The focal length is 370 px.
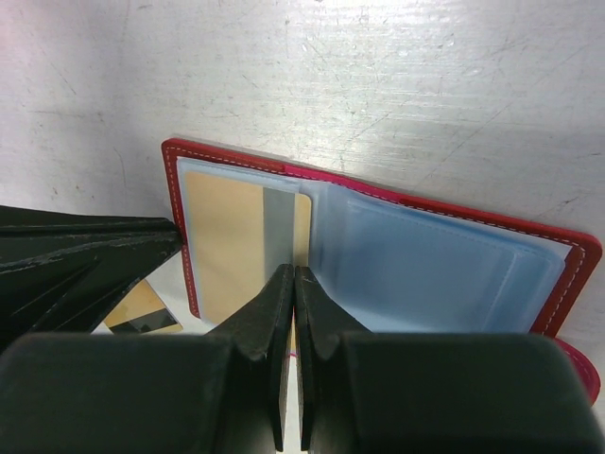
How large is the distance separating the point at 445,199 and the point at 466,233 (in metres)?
0.01

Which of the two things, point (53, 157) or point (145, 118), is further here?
point (53, 157)

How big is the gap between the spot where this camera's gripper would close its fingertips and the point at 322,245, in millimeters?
16

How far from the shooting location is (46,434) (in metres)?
0.03

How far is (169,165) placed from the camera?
162 mm

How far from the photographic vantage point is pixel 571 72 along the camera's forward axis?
0.09m

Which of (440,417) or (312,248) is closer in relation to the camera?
(440,417)

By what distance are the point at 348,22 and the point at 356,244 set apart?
0.07 metres

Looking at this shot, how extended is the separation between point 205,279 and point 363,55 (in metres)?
0.13

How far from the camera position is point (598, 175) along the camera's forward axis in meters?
0.10

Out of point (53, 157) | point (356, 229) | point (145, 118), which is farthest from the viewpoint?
point (53, 157)

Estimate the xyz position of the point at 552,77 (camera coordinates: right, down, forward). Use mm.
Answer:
(63, -37, 92)

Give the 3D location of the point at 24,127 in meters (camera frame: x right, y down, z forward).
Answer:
(-0.151, -0.054, 0.200)

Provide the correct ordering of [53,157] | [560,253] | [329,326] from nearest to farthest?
1. [329,326]
2. [560,253]
3. [53,157]

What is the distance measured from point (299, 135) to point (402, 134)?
0.117 ft

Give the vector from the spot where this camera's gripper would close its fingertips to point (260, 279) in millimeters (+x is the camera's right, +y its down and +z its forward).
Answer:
(-15, 6, 20)

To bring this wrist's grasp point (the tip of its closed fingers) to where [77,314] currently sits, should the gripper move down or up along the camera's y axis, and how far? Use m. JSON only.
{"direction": "down", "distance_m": 0.020}

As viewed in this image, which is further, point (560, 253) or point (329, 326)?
point (560, 253)

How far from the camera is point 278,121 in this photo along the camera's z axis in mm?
132

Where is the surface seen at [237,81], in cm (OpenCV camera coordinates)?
(-2.2, -5.1, 13.1)

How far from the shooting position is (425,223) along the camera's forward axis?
0.12 meters

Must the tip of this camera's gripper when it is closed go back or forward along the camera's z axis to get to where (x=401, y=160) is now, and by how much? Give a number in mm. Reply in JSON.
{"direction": "back", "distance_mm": 30}

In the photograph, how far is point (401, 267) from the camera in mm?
134

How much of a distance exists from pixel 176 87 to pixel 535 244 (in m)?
0.14

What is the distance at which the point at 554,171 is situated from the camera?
10.2cm

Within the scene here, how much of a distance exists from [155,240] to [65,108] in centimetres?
8.0

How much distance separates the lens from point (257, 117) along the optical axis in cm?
13.4
